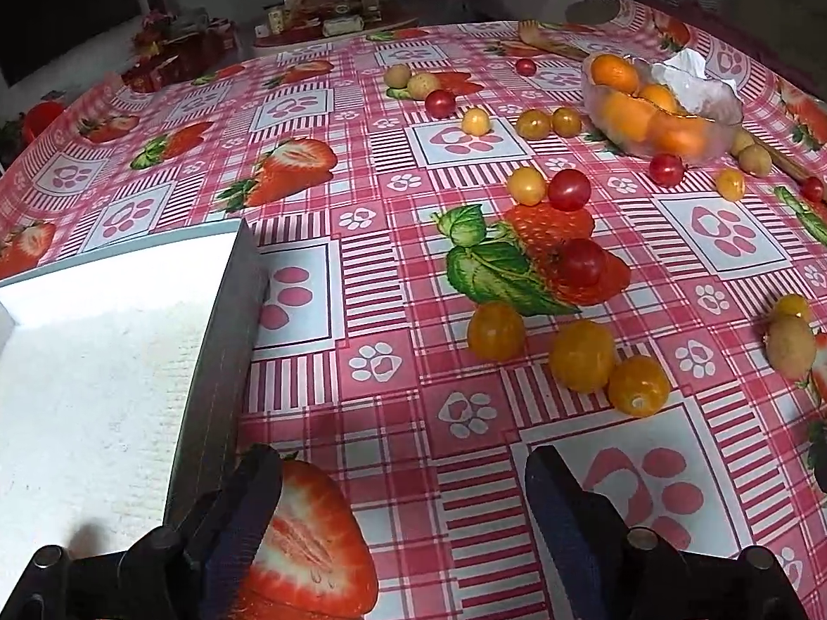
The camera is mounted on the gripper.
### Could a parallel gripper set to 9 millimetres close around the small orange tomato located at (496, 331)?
no

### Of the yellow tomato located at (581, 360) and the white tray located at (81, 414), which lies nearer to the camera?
the yellow tomato

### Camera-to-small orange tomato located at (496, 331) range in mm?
150 millimetres

